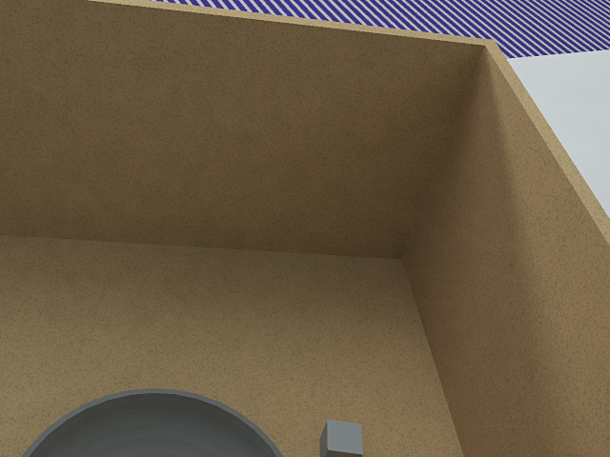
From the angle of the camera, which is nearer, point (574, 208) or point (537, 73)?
point (574, 208)

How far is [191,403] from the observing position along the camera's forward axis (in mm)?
377

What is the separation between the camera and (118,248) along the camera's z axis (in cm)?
48.5

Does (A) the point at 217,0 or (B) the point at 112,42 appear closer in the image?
(B) the point at 112,42

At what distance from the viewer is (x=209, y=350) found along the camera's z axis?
1.434 feet

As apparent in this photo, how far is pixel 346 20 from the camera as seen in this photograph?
2.848m

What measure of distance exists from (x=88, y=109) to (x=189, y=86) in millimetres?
59

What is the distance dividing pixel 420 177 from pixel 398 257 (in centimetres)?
7.1

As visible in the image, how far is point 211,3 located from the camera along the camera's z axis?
2.743 meters

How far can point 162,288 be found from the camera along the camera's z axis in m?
0.467

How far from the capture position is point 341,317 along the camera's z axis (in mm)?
479

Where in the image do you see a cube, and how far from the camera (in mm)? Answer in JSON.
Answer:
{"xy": [341, 440], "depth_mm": 388}

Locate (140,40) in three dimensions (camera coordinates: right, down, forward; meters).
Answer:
(-0.087, -0.100, 0.396)

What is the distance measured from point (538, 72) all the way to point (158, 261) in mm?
507

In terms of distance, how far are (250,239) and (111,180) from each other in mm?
102

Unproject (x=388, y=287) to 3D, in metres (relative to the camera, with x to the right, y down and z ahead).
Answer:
(0.056, 0.039, 0.509)

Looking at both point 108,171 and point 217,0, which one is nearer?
point 108,171

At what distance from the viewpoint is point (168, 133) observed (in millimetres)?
438
